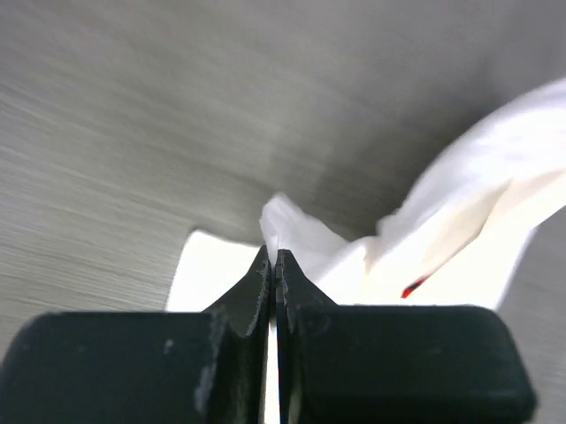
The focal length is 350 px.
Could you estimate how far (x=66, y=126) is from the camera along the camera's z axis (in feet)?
0.871

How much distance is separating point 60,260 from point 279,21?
270mm

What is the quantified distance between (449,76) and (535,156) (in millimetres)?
123

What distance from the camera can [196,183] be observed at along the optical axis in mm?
298

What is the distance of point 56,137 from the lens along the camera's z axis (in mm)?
265

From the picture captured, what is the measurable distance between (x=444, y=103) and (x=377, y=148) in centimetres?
8.6

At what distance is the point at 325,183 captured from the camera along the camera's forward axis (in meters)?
0.328

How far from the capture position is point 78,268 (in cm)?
28.6

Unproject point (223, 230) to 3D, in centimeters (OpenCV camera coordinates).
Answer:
(-5.4, 1.5, 31.1)

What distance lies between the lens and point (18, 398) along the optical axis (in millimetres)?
29

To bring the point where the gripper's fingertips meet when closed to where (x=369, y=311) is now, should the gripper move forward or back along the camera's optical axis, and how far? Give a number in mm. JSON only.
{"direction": "back", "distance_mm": 114}

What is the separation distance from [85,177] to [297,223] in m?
0.182

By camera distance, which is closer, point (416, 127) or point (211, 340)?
point (211, 340)

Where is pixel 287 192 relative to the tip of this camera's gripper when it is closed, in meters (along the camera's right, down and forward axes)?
(0.007, -0.038, 0.171)

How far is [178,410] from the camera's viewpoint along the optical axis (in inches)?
1.11

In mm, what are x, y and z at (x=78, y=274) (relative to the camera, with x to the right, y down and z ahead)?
(-172, 50, 287)

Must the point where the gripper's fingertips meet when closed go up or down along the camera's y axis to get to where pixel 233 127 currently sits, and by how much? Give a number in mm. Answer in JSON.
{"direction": "up", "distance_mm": 92}

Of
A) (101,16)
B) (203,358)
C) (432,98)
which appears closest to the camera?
(203,358)

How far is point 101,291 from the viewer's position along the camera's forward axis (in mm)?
294

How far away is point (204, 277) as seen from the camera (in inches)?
12.41

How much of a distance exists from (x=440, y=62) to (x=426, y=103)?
1.65 inches

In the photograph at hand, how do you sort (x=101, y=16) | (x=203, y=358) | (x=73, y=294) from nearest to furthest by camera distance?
(x=203, y=358) < (x=101, y=16) < (x=73, y=294)

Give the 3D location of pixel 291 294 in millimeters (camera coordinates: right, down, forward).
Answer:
(2, 22, 93)

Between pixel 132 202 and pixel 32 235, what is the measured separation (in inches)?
3.14

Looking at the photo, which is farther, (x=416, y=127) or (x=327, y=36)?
(x=416, y=127)

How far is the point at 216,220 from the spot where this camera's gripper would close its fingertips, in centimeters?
16.9
